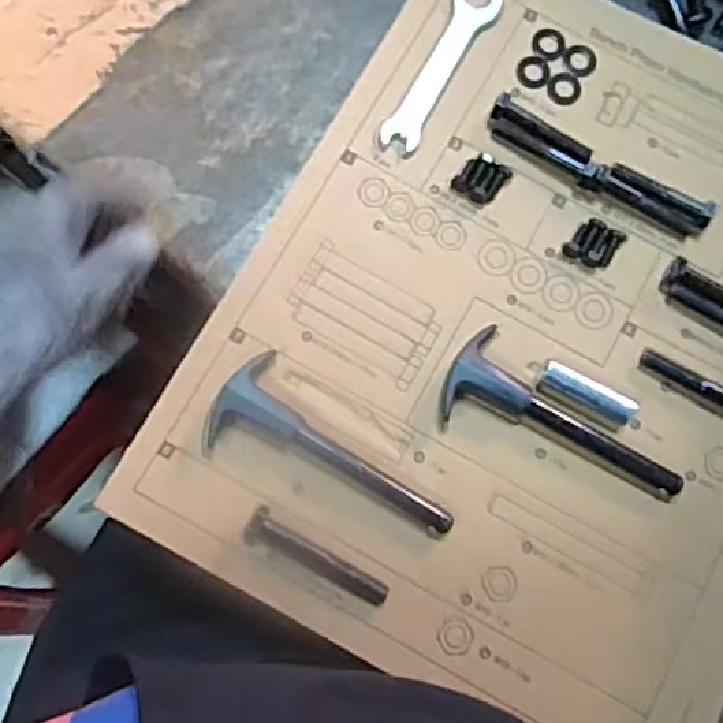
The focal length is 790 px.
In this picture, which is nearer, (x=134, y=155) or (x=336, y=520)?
(x=336, y=520)

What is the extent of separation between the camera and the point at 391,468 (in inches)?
15.79

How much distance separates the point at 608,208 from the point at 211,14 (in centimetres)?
26.3

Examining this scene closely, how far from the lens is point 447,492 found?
0.399 meters

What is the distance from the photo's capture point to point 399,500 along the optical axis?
1.308ft

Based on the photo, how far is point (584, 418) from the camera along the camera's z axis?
0.408m

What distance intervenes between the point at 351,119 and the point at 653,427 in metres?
0.233

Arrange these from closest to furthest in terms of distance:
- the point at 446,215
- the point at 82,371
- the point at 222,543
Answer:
the point at 222,543 < the point at 446,215 < the point at 82,371

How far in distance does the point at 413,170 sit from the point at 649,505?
0.219 metres

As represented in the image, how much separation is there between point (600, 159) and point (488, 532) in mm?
215

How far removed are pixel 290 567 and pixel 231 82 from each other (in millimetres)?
284

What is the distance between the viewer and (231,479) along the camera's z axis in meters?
0.397

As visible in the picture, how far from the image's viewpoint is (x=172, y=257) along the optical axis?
1.479 ft

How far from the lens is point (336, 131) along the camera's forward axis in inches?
17.12

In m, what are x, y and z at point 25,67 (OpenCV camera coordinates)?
(-0.197, -0.172, 0.469)

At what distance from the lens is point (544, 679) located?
1.254ft

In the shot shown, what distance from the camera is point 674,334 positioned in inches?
16.58

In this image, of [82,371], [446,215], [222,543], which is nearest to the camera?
[222,543]

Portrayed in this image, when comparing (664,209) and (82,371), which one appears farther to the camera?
(82,371)

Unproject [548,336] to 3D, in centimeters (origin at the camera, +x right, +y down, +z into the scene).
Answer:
(10.1, -1.3, 42.2)

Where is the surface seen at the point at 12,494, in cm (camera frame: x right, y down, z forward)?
(-28.2, 10.7, 64.5)

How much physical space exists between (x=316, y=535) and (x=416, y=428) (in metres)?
0.074

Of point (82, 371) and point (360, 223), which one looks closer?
point (360, 223)
